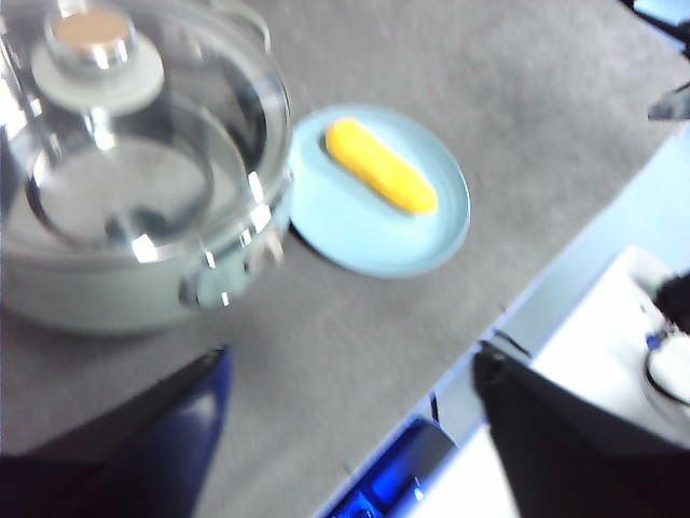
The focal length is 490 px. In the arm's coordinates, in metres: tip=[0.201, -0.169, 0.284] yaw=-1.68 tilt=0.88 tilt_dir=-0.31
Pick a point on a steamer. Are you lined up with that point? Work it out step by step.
Steamer: pixel (109, 285)
Where the gripper would land if lowered vertically: (268, 467)
Gap right in the picture ≈ -0.109 m
Gap up in the picture ≈ 0.086 m
Picture right, in the arm's axes = (cos(yaw), sin(yaw)) = (cos(-1.68), sin(-1.68)) = (-0.109, -0.994)
Picture up, in the arm's axes = (-sin(yaw), cos(yaw)) = (0.994, -0.109)
Move = gap right · picture right + gap up · picture up = -0.109 · (-0.109, -0.994) + 0.086 · (0.994, -0.109) = (0.097, 0.099) m
New position = tip + move = (0.201, -0.169) + (0.097, 0.099) = (0.298, -0.070) m
Distance to move = √(0.097² + 0.099²) = 0.139 m
Lined up (within 0.02 m)? 0.139 ≥ 0.02, so no
